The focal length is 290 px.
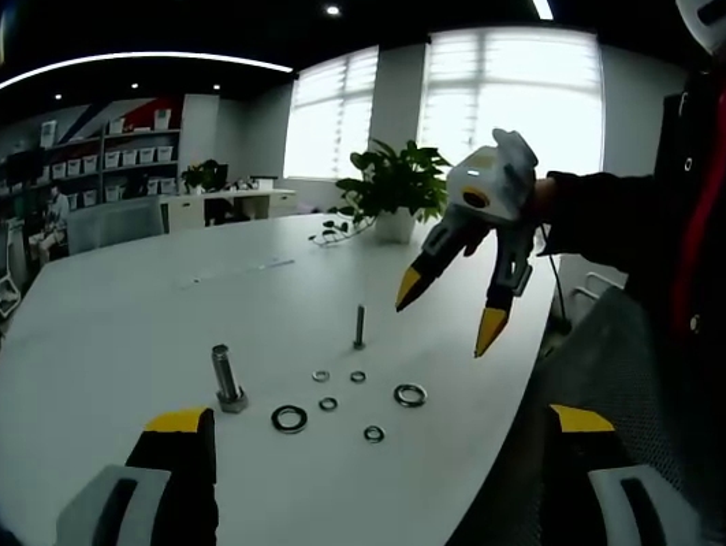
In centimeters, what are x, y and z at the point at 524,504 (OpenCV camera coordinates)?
(13.1, 18.7, 15.1)

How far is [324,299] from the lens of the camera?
51.5cm

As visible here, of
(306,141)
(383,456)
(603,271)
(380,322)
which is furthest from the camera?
(306,141)

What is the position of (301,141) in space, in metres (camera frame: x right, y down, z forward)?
(-0.945, -2.015, 4.045)

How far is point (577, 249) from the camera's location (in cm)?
26.7

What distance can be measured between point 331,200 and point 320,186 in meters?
0.29

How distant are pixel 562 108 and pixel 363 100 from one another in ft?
7.66

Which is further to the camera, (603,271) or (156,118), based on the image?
(156,118)

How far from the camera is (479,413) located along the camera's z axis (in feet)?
0.86

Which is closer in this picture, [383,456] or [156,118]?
[383,456]

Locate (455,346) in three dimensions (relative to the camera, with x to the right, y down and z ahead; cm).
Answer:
(13.4, 10.6, 39.2)

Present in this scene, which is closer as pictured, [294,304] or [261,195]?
[294,304]

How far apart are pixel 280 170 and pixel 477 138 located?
323.2cm

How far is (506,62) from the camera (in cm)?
191.3

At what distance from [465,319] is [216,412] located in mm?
409

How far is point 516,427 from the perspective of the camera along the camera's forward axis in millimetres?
250

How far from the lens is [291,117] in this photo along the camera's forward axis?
4.12 m

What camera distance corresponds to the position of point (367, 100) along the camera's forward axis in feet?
10.25

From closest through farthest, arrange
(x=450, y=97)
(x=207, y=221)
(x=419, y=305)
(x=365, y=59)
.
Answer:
1. (x=419, y=305)
2. (x=450, y=97)
3. (x=365, y=59)
4. (x=207, y=221)

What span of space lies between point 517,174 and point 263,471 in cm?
31.9

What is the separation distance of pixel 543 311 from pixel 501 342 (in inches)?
8.53

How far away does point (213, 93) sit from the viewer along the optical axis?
4327mm

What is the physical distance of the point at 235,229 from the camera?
107.5 centimetres
